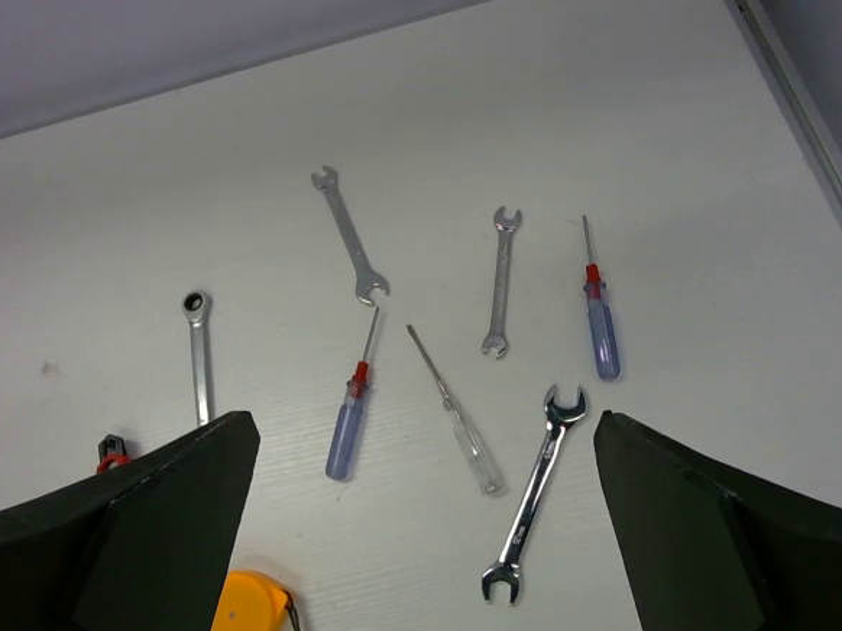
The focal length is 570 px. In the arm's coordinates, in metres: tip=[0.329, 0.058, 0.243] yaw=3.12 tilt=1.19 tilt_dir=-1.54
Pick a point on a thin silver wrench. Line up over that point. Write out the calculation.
Thin silver wrench: at (197, 304)
Going straight down, the gripper lands at: (482, 496)
Gap right in the picture ≈ -0.222 m
Gap up in the picture ≈ 0.152 m
Picture right, in the arm's axes = (cos(yaw), sin(yaw)) = (cos(3.12), sin(3.12)) = (-1.000, 0.022)
Picture up, in the arm's axes = (-sin(yaw), cos(yaw)) = (-0.022, -1.000)
Move = gap right × picture right + gap up × picture up = -0.222 × (-1.000, 0.022) + 0.152 × (-0.022, -1.000) = (0.219, -0.157) m
Goal = tip + move = (0.329, 0.058) + (0.219, -0.157) = (0.548, -0.099) m
Length of the move = √(0.219² + (-0.157)²) = 0.269 m
Lined up before moving (within 0.02 m)? 0.269 ≥ 0.02, so no
